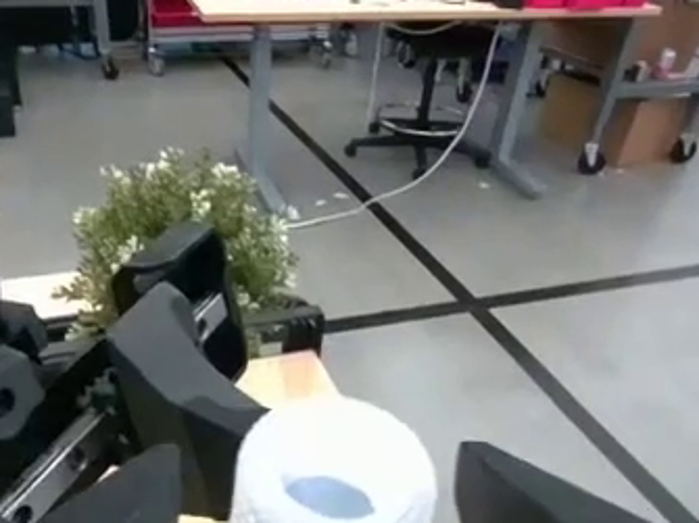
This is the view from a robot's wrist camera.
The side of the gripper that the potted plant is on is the left.
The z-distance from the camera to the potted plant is 19.0 inches.
